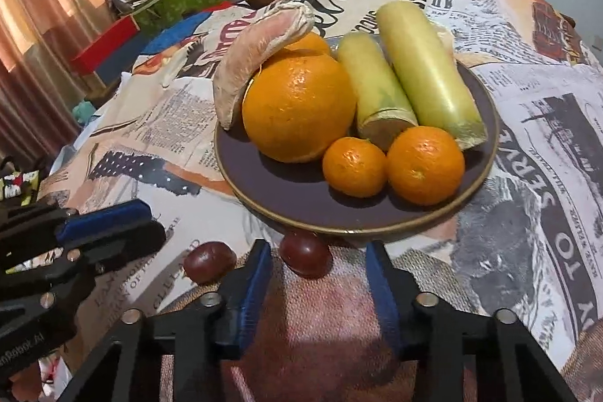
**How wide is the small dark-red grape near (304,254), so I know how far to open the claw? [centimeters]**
2.6 centimeters

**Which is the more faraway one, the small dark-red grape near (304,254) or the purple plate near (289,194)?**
The purple plate

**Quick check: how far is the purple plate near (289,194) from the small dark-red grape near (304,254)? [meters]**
0.043 meters

